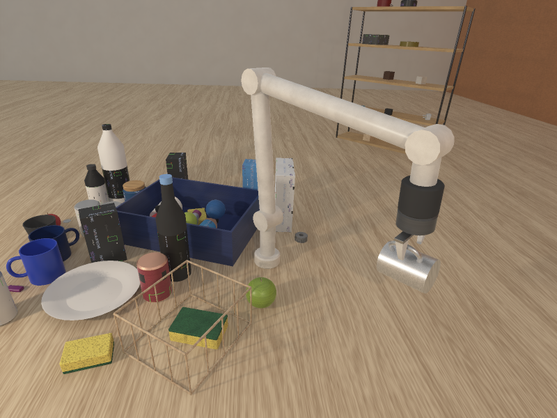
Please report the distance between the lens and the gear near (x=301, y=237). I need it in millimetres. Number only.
1147

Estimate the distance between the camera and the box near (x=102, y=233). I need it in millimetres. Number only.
960

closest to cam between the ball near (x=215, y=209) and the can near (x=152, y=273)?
can

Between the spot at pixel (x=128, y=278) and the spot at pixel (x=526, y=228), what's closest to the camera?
spot at pixel (x=128, y=278)

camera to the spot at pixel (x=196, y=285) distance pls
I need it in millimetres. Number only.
944

